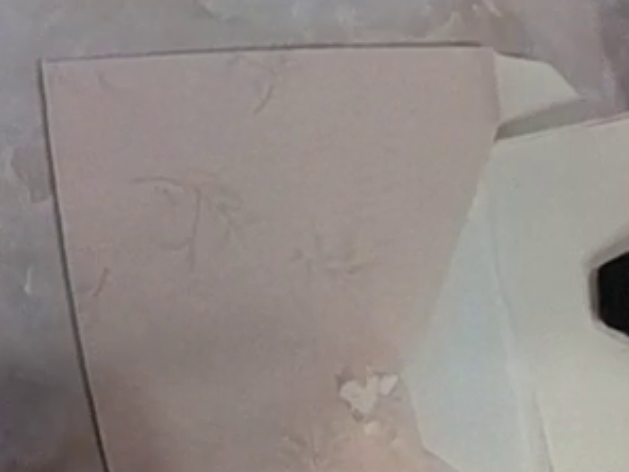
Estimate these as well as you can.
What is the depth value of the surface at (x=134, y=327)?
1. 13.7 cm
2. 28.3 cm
1.

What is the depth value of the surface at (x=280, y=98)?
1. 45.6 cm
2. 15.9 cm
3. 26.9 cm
2.

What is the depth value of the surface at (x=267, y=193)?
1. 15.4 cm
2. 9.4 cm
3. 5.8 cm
1.

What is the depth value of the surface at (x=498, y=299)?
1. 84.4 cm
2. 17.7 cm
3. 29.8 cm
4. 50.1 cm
2.

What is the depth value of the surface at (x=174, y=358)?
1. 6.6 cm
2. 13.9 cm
2.

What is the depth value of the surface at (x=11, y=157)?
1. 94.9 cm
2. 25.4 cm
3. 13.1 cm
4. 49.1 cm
3.

